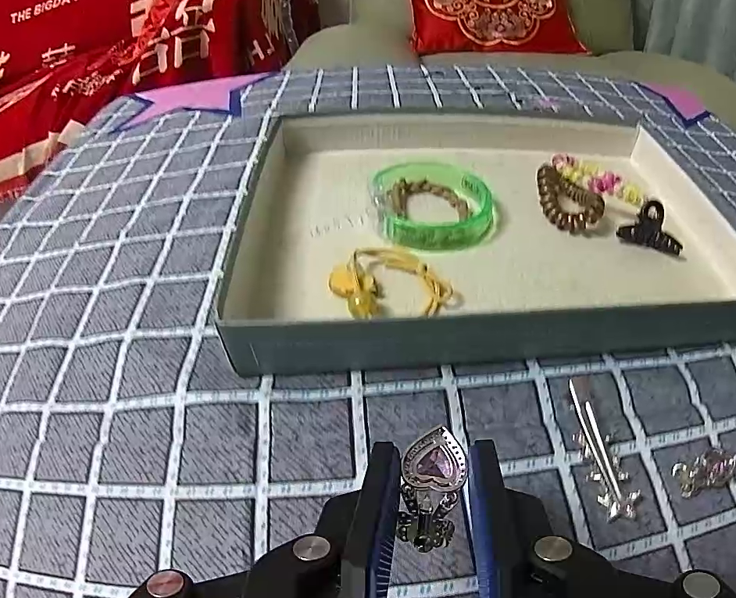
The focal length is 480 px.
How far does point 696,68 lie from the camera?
81.3 centimetres

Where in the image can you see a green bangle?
(434, 205)

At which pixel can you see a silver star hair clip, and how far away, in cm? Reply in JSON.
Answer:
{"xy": [598, 463], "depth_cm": 16.4}

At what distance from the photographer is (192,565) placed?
0.150 m

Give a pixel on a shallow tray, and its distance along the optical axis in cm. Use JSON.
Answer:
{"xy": [493, 345], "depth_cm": 19.9}

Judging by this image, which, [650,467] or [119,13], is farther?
[119,13]

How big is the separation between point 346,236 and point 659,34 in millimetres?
1338

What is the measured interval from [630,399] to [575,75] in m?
0.491

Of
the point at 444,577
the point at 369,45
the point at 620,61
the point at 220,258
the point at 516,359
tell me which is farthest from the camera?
the point at 620,61

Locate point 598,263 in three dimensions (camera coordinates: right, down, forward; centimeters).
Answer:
(13.0, -2.2, 25.3)

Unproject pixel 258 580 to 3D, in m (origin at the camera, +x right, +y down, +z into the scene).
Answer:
(-0.018, 0.042, 0.064)

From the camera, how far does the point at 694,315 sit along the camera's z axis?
18.9cm

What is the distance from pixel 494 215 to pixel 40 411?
280 millimetres

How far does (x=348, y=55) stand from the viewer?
29.20 inches

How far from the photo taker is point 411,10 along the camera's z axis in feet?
3.253

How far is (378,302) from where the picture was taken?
0.237 metres

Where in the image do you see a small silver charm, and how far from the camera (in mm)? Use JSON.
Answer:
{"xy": [704, 470], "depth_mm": 159}

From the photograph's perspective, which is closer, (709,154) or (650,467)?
(650,467)

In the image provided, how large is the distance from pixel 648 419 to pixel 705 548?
6.5cm

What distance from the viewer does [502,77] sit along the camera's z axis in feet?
1.614

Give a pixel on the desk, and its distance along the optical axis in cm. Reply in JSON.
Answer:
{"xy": [63, 424], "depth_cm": 19.4}

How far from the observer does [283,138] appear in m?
0.341

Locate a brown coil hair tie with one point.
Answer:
(571, 201)
